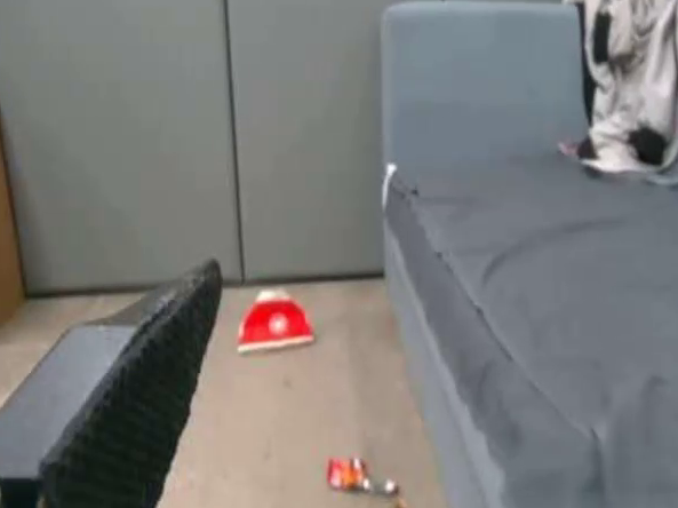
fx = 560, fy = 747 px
Query: What's the distance from my viewpoint to the point at (631, 320) (meters)?
Result: 0.46 meters.
Query: Check if the point at (170, 39) is closer to camera than the point at (621, 245).
Result: No.
Query: What's the additional depth of the point at (128, 45) compared with the point at (292, 368) (meters)?
Result: 0.29 meters.
